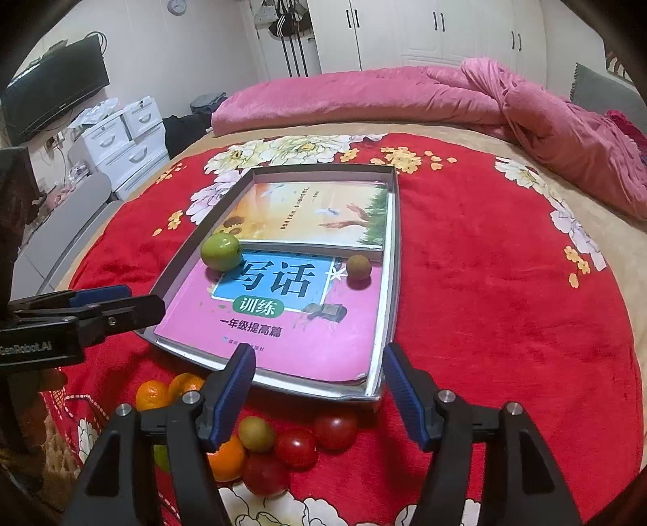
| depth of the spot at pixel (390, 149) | 38.4cm. |
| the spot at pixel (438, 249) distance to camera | 23.1cm. |
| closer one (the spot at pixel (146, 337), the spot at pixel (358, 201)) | The spot at pixel (146, 337). |
